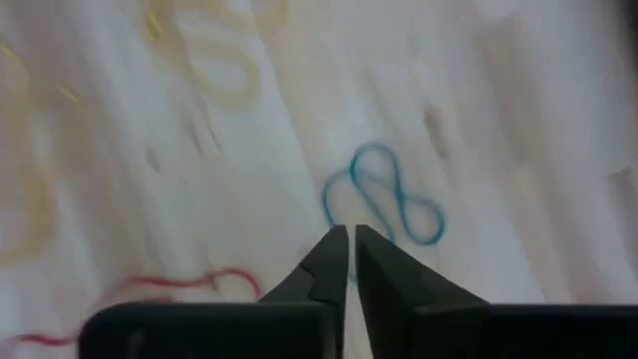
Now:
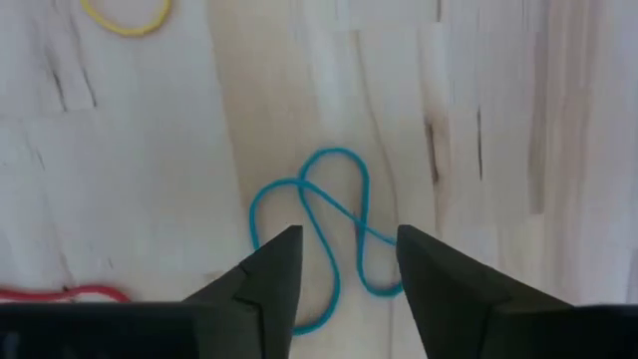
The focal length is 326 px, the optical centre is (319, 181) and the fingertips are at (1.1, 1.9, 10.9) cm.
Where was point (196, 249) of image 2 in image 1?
[290, 231]
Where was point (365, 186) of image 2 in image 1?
[396, 169]
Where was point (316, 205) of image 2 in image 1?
[365, 184]
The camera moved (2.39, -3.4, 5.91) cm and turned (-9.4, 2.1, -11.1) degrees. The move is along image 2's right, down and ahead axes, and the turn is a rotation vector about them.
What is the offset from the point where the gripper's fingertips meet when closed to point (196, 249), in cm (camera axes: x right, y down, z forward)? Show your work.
Same point in image 1: (290, 231)
Lens distortion: small
Without the rotation = (290, 231) rotated by (9.4, -2.1, 11.1) degrees = (274, 170)
Parallax in y = 170 - 249 = -79 px
Pixels from centre = 170 - 181 = -11 px
Depth = (focal length · move down - pixels from centre · move ahead) / parallax = (326 · (-3.4) - (-11) · 5.91) / (-79) = (-1108.4 - (-65.01)) / (-79) = -1043.39 / (-79) = 13.2 cm
Right of the camera = (x - centre x) · depth / focal length = (196 - 319) · 13.2 / 326 = -5.0 cm
Down from the camera = (y - centre y) · depth / focal length = (249 - 181) · 13.2 / 326 = 2.8 cm
Offset = (right, down, depth) - fingertips = (-5.0, 2.8, 13.2) - (1.1, 1.9, 10.9) = (-6.1, 0.9, 2.3) cm
Between the fingers? no
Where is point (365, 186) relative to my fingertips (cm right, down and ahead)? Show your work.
Same point in image 1: (396, 169)
Lens distortion: small
Without the rotation = (396, 169) rotated by (9.4, -2.1, 11.1) degrees = (391, 129)
Parallax in y = 129 - 186 = -57 px
Pixels from centre = 129 - 181 = -52 px
Depth = (focal length · move down - pixels from centre · move ahead) / parallax = (326 · (-3.4) - (-52) · 5.91) / (-57) = (-1108.4 - (-307.32)) / (-57) = -801.08 / (-57) = 14.1 cm
Right of the camera = (x - centre x) · depth / focal length = (365 - 319) · 14.1 / 326 = 2.0 cm
Down from the camera = (y - centre y) · depth / focal length = (186 - 181) · 14.1 / 326 = 0.2 cm
Offset = (right, down, depth) - fingertips = (2.0, 0.2, 14.1) - (1.1, 1.9, 10.9) = (0.9, -1.7, 3.2) cm
Between the fingers? no
